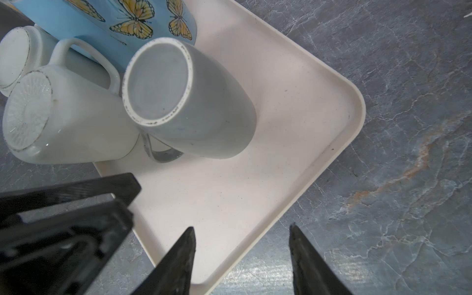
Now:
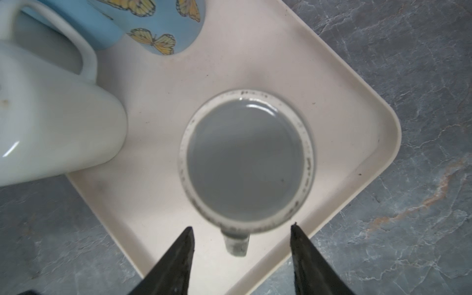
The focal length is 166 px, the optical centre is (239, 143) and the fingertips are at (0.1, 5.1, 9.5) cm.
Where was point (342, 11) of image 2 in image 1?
[306, 11]
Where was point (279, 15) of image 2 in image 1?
[252, 24]
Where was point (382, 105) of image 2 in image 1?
[346, 83]
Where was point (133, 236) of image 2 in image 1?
[147, 225]
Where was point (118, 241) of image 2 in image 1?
[135, 230]
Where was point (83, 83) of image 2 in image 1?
[108, 93]
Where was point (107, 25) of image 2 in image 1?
[123, 49]
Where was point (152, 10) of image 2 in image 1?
[151, 33]
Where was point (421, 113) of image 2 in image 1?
[390, 87]
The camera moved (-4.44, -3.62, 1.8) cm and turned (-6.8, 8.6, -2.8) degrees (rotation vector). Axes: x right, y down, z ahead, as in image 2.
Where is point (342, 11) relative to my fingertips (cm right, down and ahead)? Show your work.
In image 1: (306, 11)
Lens distortion: small
With the camera's turn undone = (306, 11) rotated by (6.8, -8.6, 2.8) degrees = (291, -13)
Disparity in x = 291 − 342 = -51 px
Pixels from centre = 291 − 239 = 52 px
Depth = (focal length × move right − pixels from centre × move ahead) / disparity = (166 × (-4.44) − 52 × 1.8) / (-51) = (-737.04 − 93.6) / (-51) = -830.64 / (-51) = 16.3 cm
Right of the camera ≈ 10.2 cm
Down from the camera ≈ -12.1 cm
Offset = (right, down, depth) − fingertips = (10.2, -12.1, 16.3) − (0.1, 5.1, 9.5) = (10.1, -17.2, 6.8) cm
Between the fingers? no
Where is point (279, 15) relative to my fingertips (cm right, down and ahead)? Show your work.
In image 1: (252, 24)
Lens distortion: small
With the camera's turn undone = (252, 24) rotated by (6.8, -8.6, 2.8) degrees = (234, -8)
Disparity in x = 234 − 279 = -45 px
Pixels from centre = 234 − 239 = -5 px
Depth = (focal length × move right − pixels from centre × move ahead) / disparity = (166 × (-4.44) − (-5) × 1.8) / (-45) = (-737.04 − (-9)) / (-45) = -728.04 / (-45) = 16.2 cm
Right of the camera ≈ 3.9 cm
Down from the camera ≈ -11.6 cm
Offset = (right, down, depth) − fingertips = (3.9, -11.6, 16.2) − (0.1, 5.1, 9.5) = (3.8, -16.7, 6.7) cm
Between the fingers? no
